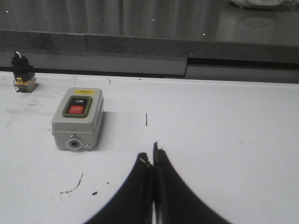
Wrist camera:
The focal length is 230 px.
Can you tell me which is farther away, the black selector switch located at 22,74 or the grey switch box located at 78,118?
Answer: the black selector switch
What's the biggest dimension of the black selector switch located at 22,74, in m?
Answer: 0.068 m
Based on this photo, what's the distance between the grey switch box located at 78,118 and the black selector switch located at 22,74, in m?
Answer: 0.201 m
